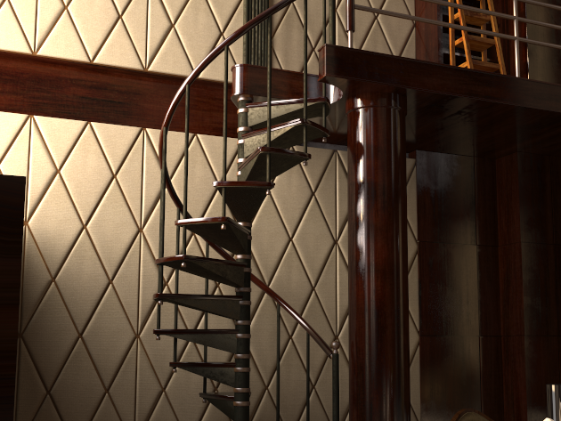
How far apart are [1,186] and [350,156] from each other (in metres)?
1.78

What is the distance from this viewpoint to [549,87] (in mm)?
4354

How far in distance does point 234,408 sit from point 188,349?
0.63m

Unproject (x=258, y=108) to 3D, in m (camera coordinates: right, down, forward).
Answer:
(-0.11, -0.53, 4.14)

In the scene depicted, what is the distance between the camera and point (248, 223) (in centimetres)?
406

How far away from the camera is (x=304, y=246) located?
4790 mm

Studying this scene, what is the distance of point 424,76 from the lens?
405 centimetres

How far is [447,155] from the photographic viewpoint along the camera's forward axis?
5283 millimetres

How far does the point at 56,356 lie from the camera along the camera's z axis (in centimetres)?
416

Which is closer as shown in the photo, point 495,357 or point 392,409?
point 392,409

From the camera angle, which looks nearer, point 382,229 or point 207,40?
point 382,229

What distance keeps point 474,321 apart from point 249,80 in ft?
7.39

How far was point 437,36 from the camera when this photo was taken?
5.09m

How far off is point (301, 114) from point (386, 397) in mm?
1517

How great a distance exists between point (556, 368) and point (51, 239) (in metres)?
3.25

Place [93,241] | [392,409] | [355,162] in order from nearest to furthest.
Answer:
[392,409] < [355,162] < [93,241]

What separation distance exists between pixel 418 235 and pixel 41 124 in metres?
2.40

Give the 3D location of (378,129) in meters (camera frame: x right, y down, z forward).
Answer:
(0.50, -0.41, 4.03)

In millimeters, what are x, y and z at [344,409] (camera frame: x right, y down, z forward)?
(384, 1203, 4713)

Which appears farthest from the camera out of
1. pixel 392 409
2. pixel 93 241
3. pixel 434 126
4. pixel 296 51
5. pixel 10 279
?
pixel 296 51

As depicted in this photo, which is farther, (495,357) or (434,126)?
(495,357)

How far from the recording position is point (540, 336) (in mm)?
5042

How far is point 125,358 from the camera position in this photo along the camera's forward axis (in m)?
4.30
